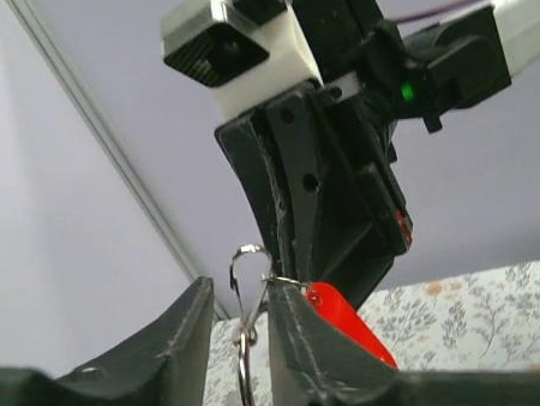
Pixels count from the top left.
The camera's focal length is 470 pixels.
From the viewpoint of this photo, the spot at 227,249 is one hundred four centimetres away.
The depth gap between the spot at 184,389 and the farther spot at 414,243 is seventy-seven centimetres.
Measured from the camera, the closer of the spot at 395,221 and the spot at 238,314 is the spot at 395,221.
Of the two, the spot at 307,334 and the spot at 319,208, the one nearest the camera is the spot at 307,334.
The spot at 395,221 and the spot at 414,243 sit about sixty-six centimetres from each other.
The straight-line distance between the spot at 184,389 and the spot at 227,249 is ninety-six centimetres.
